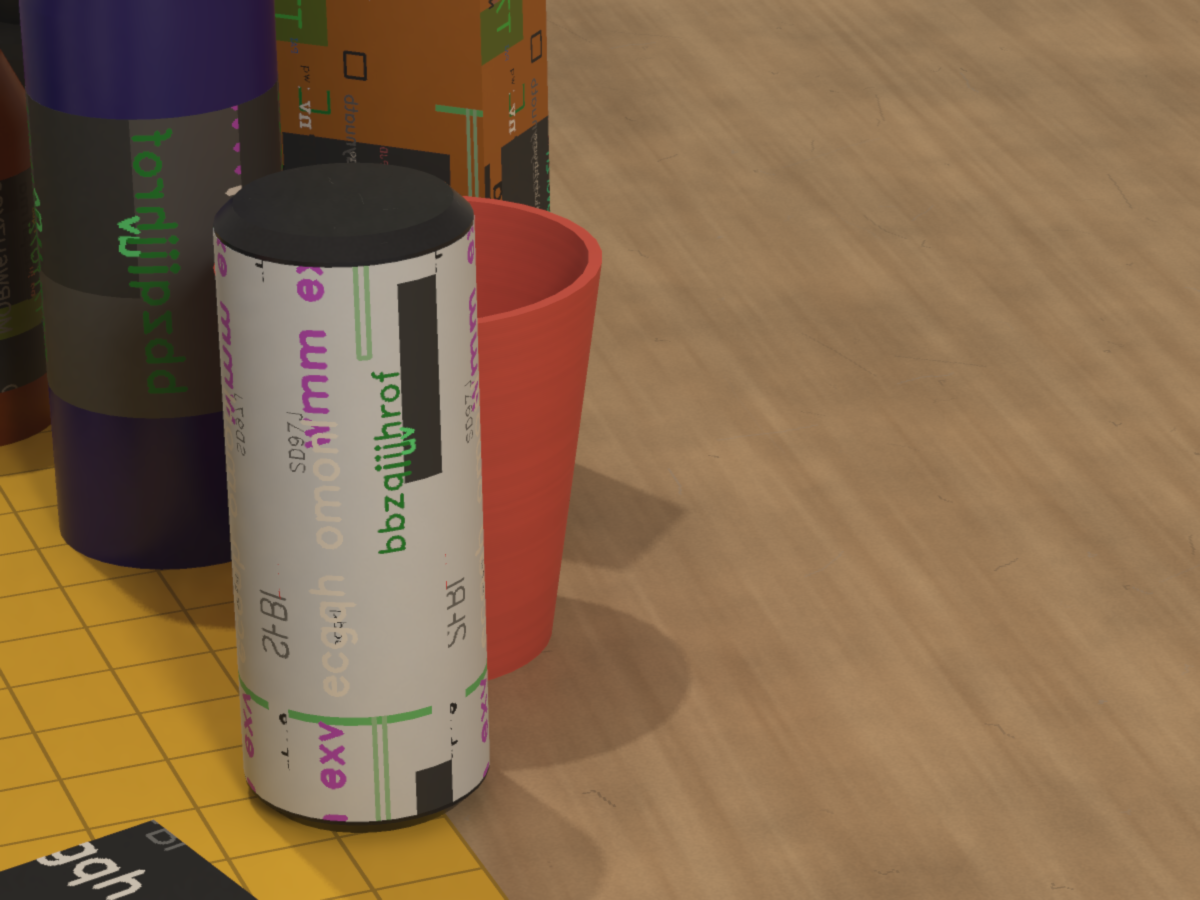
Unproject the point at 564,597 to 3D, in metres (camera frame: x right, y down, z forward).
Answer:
(-0.008, 0.035, 0.914)

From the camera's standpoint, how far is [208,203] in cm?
89.7

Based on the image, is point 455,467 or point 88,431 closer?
point 455,467

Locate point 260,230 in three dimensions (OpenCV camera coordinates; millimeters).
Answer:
(-68, -44, 760)

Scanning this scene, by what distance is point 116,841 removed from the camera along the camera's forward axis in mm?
770

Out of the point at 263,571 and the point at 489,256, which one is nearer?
the point at 263,571

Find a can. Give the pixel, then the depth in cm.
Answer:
[355,492], 77.3 cm

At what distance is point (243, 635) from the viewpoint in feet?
2.63

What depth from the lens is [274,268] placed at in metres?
0.76

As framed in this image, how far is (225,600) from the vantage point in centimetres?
91.4

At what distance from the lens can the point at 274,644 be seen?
79.3 centimetres

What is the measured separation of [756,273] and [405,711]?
0.35m

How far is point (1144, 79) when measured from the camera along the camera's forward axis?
1.28 metres

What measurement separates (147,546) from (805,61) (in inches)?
17.39

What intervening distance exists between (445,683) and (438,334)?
3.07 inches

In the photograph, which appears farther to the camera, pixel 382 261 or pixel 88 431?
pixel 88 431

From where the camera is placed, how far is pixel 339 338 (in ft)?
2.49

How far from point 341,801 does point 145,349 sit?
0.15 metres
